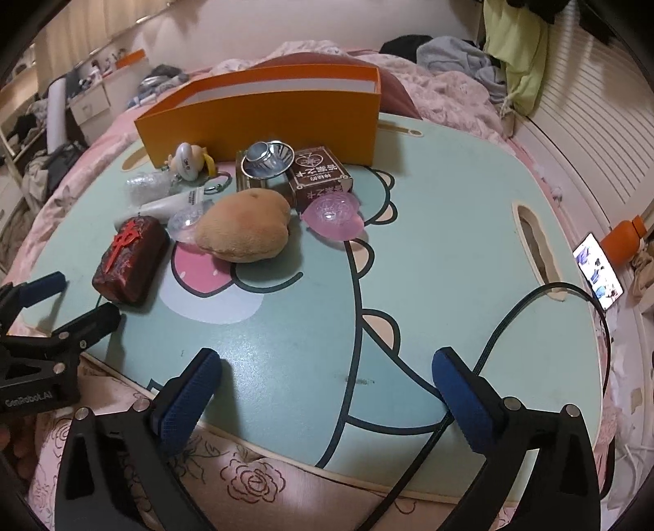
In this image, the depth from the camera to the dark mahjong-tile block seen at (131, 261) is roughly 0.115m.
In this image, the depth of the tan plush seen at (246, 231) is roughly 0.119m.
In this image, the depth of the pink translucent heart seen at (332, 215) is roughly 0.145m.
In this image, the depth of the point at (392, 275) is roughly 0.138m.
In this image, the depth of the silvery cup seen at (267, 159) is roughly 0.147m.
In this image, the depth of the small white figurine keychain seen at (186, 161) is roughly 0.170m.
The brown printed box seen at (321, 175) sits 0.155m from the camera.
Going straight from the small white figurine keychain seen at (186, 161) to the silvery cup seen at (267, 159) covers 0.085m.
